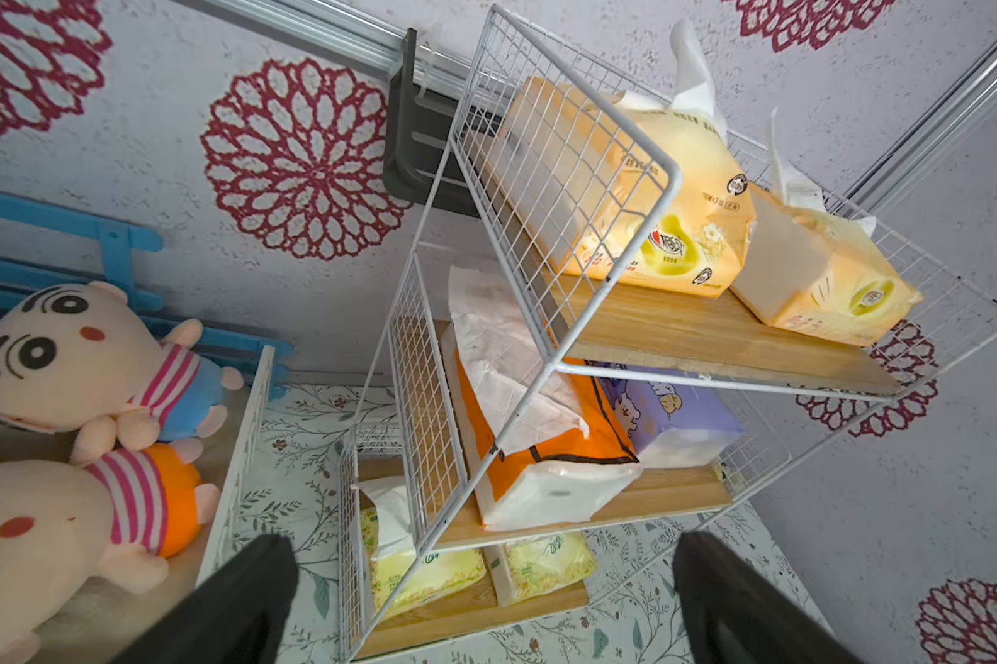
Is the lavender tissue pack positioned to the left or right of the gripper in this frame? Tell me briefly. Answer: In this image, the lavender tissue pack sits on the gripper's right.
